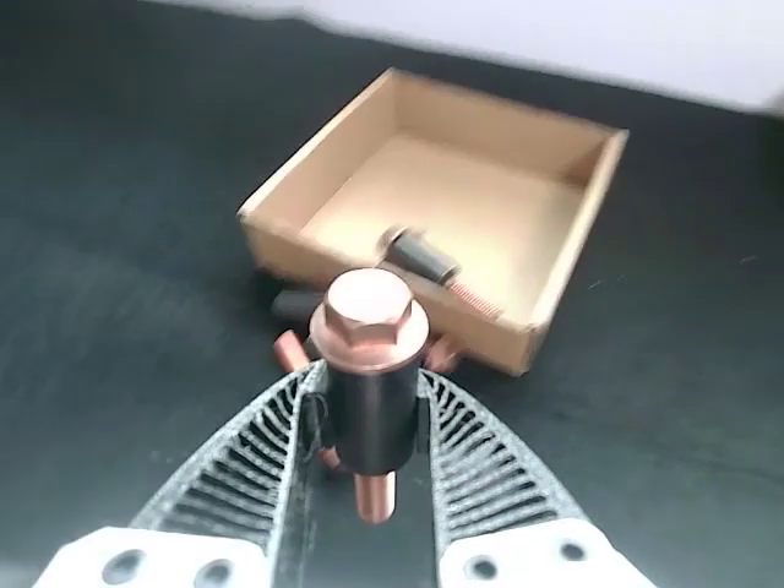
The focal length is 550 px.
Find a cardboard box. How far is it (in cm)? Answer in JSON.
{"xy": [490, 208], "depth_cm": 34.8}
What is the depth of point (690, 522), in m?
0.22
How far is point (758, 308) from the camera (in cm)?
29.6
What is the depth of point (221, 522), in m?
0.09
